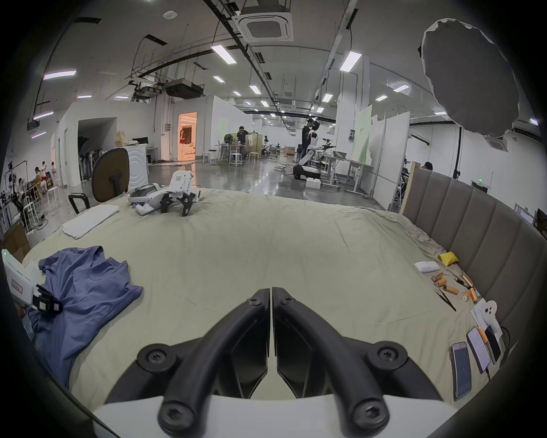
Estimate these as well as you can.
(1) Measure how far point (178, 330) and point (247, 206) are from each other. Give it in cm. Roughly is fine.
Solution: 63 centimetres.
(2) Looking from the camera, how much further away is point (298, 98) than point (183, 249) in cm? Roughly is fine.
Solution: 552 centimetres.
(3) Tell me the distance between point (146, 256) and point (183, 249). Give it in cm. Roughly is fine.
Solution: 12 centimetres.
(4) Farther one, point (247, 206) or point (146, 256)?
Solution: Point (247, 206).
(5) Would you say point (187, 111) is behind point (178, 330), depth-wise, from the camera's view?
Solution: Yes.
(6) In this picture, how far from the camera is point (155, 163) in cm? Roughly is fine.
Solution: 551 centimetres.
(7) From point (298, 98), how far is point (155, 163) in cm? Roughly is fine.
Solution: 694 centimetres.
